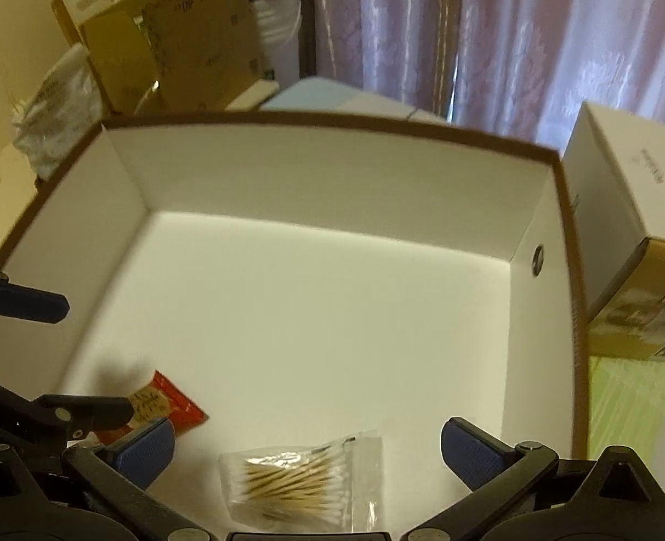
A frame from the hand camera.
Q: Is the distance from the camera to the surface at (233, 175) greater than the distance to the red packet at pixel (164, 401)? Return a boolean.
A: true
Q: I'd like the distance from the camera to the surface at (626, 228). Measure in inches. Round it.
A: Somewhere near 7 in.
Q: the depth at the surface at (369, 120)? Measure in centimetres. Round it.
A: Roughly 24 cm.
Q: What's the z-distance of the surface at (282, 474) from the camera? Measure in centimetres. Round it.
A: Its depth is about 21 cm.
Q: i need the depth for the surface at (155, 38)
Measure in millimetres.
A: Roughly 775 mm.
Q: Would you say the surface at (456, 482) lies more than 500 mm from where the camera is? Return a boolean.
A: false
